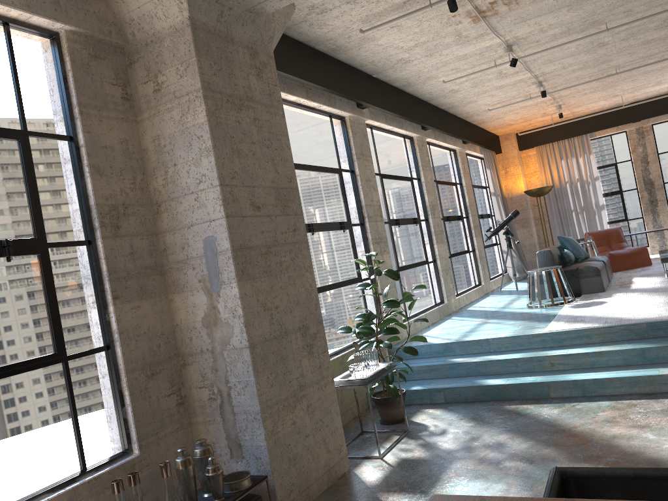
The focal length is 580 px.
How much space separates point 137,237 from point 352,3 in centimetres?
279

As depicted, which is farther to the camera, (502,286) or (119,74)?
(502,286)

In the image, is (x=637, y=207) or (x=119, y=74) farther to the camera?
(x=637, y=207)

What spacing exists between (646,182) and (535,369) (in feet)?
28.2

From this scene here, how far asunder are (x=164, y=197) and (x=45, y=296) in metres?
0.98

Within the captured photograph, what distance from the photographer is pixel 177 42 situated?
11.8 ft

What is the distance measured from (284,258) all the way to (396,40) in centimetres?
315

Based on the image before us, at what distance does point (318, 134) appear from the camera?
611cm

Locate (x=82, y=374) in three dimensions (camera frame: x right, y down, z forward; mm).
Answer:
(-1396, 686, 3211)

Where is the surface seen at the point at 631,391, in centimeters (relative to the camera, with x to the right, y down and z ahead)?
(244, 116, 473)

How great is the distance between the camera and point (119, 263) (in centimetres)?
348

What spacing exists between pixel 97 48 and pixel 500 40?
466 centimetres

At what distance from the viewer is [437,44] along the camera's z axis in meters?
6.35

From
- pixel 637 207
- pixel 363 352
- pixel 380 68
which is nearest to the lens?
pixel 363 352

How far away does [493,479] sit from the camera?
142 inches

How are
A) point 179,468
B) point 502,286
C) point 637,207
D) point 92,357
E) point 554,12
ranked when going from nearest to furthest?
point 179,468 < point 92,357 < point 554,12 < point 502,286 < point 637,207

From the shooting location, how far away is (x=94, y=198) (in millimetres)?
3398

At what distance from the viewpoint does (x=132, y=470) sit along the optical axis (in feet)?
10.8

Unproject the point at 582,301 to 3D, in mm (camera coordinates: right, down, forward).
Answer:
(3143, 647, 7306)

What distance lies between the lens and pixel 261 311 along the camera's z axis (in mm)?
3666

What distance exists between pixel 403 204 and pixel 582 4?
10.4ft

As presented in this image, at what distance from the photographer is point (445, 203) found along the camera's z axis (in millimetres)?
9591

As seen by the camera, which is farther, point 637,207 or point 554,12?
point 637,207
